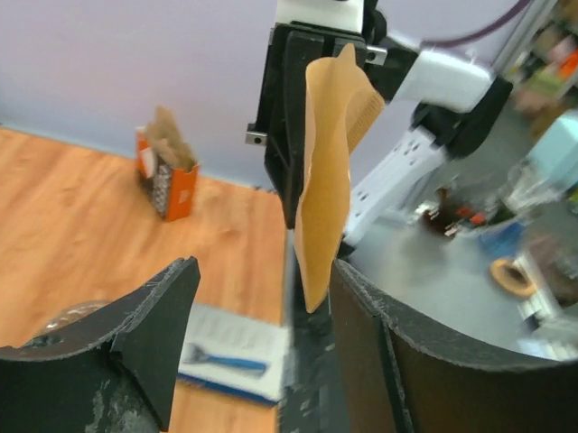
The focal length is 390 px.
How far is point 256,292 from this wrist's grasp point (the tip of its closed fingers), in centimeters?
54.5

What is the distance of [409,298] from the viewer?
2.537 feet

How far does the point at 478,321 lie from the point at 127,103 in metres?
0.854

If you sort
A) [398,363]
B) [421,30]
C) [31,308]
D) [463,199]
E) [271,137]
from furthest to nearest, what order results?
[463,199]
[421,30]
[31,308]
[271,137]
[398,363]

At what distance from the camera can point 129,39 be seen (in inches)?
29.45

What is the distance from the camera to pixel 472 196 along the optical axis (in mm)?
894

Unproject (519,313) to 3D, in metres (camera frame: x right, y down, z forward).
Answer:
(0.473, 0.200, 0.830)

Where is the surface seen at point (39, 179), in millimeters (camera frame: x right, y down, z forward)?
(-484, -71, 721)

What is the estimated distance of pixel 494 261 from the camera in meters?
0.935

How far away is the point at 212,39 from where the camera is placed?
74.9 cm

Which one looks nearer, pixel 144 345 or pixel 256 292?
pixel 144 345

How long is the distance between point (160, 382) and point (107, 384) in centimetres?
3.7

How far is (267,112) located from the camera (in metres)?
0.292

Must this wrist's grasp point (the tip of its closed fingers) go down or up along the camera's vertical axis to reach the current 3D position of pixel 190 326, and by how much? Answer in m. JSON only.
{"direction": "down", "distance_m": 0.141}

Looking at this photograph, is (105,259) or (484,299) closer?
(105,259)

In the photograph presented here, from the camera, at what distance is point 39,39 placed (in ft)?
2.445

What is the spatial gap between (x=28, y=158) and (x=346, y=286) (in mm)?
852

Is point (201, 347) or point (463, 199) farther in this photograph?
point (463, 199)

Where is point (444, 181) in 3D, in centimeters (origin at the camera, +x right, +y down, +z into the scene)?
(35.8, -8.0, 92.6)

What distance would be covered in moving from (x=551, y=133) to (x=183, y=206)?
3545mm

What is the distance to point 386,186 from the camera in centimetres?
60.0

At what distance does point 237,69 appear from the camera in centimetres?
78.7

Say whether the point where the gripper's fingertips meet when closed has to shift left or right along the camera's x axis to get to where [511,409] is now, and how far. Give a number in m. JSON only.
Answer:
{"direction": "right", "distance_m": 0.038}

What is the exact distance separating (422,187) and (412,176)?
36.4 cm

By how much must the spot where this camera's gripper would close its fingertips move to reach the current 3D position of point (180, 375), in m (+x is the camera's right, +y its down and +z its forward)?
(-0.135, 0.195, 0.364)

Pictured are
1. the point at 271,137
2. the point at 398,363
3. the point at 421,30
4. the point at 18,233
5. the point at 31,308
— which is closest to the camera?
the point at 398,363

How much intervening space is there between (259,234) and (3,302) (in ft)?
1.462
